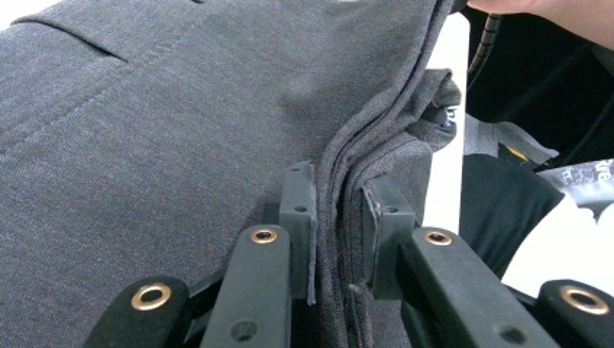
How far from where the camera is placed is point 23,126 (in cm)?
10.9

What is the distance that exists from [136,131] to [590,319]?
0.143 meters

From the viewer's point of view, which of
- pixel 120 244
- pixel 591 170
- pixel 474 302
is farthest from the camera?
pixel 591 170

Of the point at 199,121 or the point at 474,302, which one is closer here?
the point at 474,302

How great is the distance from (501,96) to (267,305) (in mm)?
1722

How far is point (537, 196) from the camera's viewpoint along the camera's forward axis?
31.0cm

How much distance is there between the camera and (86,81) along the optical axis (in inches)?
5.25

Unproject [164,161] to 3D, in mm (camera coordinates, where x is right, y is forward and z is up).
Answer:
(-56, 124, 5)

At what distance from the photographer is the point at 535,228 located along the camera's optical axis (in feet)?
0.955

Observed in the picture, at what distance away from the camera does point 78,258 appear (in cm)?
9.6

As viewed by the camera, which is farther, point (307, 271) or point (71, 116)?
point (71, 116)

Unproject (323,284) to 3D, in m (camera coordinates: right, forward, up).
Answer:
(0.005, 0.089, -0.031)

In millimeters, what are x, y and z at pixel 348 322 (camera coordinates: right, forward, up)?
(12, 92, -44)

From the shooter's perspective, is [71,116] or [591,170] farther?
[591,170]

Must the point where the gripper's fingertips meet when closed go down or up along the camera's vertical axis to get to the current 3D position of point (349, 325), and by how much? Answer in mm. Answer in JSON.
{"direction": "down", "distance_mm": 37}

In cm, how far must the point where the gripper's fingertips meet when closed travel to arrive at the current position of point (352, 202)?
1.6

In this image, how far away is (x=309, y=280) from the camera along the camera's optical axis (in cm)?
8.2

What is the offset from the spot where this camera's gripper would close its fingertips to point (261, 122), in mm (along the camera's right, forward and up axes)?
(-33, 46, 34)

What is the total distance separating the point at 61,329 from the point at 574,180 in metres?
0.455

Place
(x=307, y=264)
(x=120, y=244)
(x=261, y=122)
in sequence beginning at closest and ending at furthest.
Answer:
(x=307, y=264)
(x=120, y=244)
(x=261, y=122)

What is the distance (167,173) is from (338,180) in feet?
0.219

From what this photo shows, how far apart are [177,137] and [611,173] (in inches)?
17.03

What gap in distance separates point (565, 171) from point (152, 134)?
0.434m

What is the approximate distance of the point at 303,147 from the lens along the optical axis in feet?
0.517

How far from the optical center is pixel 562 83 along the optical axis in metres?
1.259

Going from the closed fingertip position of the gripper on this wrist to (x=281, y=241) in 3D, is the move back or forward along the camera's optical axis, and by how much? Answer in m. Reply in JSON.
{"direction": "back", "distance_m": 0.044}

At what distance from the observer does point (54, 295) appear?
0.090 m
